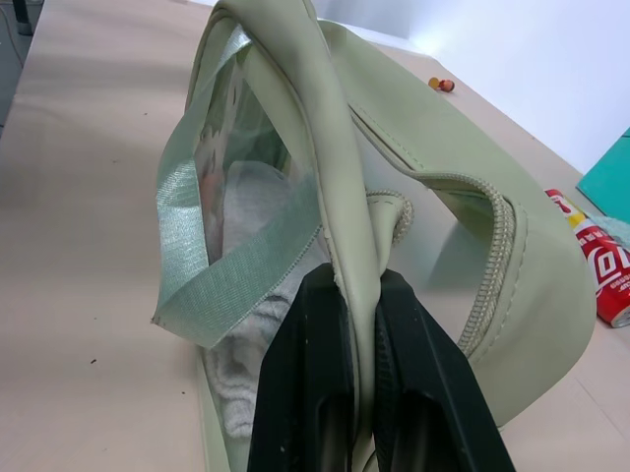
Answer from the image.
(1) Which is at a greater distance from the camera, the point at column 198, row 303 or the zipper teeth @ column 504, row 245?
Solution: The point at column 198, row 303.
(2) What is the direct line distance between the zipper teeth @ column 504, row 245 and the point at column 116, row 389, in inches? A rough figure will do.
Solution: Close to 8 in.
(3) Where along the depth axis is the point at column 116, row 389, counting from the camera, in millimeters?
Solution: About 192 mm.
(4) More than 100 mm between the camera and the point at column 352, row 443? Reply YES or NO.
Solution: NO.
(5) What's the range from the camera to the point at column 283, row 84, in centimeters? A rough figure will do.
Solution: 11 cm, roughly.
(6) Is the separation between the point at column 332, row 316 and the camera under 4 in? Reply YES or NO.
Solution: YES.
